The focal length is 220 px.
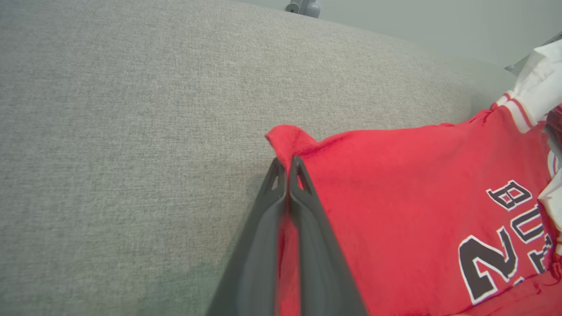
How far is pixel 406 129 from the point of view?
0.19m

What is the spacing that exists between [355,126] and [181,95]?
0.452 feet

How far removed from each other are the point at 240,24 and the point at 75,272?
21.7 cm

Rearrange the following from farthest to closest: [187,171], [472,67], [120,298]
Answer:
[472,67] → [187,171] → [120,298]

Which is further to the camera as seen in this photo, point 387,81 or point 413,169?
point 387,81

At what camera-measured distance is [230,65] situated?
17.4cm

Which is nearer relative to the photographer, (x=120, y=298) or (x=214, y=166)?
(x=120, y=298)

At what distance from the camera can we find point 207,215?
0.12 m

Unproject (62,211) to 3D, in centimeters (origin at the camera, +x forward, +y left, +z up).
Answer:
(10.3, 11.0, -3.0)

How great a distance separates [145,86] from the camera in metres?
0.14

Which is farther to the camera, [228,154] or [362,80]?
[362,80]

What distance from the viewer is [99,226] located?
0.343 feet

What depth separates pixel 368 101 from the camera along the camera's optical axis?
20.1cm

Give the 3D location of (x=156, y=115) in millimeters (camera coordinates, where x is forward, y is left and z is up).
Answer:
(138, 81, 24)

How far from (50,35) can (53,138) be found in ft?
0.29

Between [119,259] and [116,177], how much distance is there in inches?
1.69

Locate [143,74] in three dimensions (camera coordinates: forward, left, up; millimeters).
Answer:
(149, 97, 55)

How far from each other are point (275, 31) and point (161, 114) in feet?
0.46

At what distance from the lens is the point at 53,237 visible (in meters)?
0.10

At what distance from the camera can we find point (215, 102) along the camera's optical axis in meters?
0.15

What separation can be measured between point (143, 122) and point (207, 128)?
1.55 inches

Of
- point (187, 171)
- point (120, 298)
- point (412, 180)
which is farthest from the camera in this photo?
point (412, 180)

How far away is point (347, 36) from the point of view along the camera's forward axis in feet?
0.80
